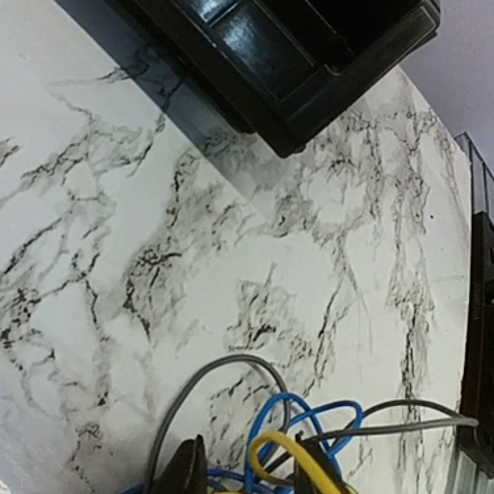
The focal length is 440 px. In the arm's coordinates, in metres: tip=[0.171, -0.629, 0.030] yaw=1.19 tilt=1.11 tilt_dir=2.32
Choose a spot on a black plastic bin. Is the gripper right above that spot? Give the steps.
Black plastic bin: at (288, 5)
Where the gripper would land: (209, 458)
Error right in the image: about 0.042 m
Error up in the image: about 0.229 m
Image right, in the arm's axes = (cos(yaw), sin(yaw)) = (cos(1.19), sin(1.19)) = (0.372, 0.928)
Image up, in the arm's axes = (-sin(yaw), cos(yaw)) = (-0.928, 0.372)
Move = error right * image right + error up * image up = 0.042 * (0.372, 0.928) + 0.229 * (-0.928, 0.372) = (-0.197, 0.124) m
Target = tip + move = (0.171, -0.629) + (-0.197, 0.124) = (-0.026, -0.505) m
Length of the move = sqrt((-0.197)^2 + 0.124^2) = 0.233 m
Lined up (within 0.02 m)? 0.233 >= 0.02, so no
